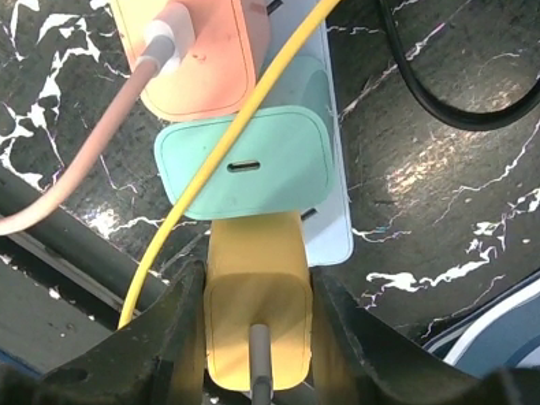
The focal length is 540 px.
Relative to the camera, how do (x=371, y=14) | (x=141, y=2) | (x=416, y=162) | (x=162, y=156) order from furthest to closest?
(x=416, y=162)
(x=371, y=14)
(x=162, y=156)
(x=141, y=2)

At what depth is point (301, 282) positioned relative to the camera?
129mm

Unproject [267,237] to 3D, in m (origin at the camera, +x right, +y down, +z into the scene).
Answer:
(-0.001, 0.009, 0.139)

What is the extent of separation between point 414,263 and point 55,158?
155 mm

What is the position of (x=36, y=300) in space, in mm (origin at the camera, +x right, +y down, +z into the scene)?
(-113, 47, 257)

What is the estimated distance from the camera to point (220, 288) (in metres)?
0.130

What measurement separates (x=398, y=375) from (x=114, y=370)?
40 millimetres

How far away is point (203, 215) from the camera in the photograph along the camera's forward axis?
0.139 metres

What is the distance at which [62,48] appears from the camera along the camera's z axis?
0.626ft

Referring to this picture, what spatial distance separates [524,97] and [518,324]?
10.5 cm

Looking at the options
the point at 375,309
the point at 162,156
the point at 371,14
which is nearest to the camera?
the point at 162,156

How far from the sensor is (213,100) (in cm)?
12.1

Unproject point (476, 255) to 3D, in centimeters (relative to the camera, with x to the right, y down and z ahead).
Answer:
(8.5, 2.2, 22.1)

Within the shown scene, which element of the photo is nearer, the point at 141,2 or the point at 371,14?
the point at 141,2

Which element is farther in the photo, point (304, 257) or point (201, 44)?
point (304, 257)

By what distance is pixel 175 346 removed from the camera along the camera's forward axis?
8.7 centimetres

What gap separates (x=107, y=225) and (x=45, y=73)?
0.223 feet

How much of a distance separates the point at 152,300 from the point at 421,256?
0.125 m

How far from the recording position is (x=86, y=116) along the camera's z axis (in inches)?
8.04

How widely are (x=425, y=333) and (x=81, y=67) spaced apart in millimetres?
186

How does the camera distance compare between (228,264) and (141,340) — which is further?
(228,264)

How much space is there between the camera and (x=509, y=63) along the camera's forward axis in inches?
7.07

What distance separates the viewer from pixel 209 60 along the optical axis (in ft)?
0.379
